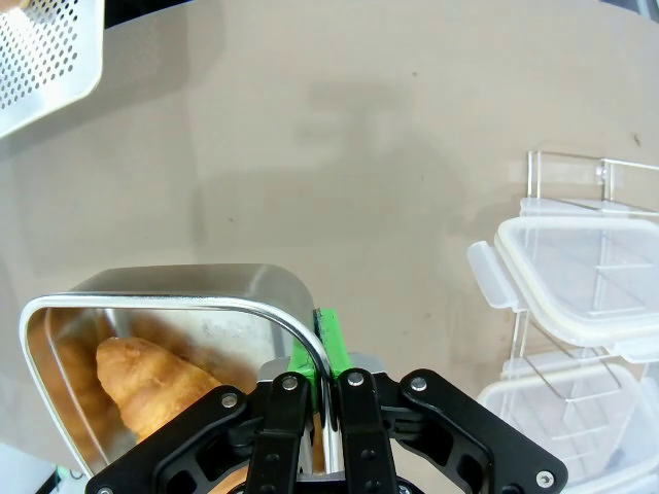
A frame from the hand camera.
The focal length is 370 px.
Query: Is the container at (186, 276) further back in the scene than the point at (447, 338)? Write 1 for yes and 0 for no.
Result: 0
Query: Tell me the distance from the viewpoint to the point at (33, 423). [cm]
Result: ~43.4 cm
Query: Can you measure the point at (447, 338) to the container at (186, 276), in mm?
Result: ~262 mm
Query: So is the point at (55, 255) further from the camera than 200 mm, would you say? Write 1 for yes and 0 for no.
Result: 1
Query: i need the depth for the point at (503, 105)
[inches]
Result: ~11.0 in
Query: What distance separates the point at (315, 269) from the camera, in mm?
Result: ~328 mm
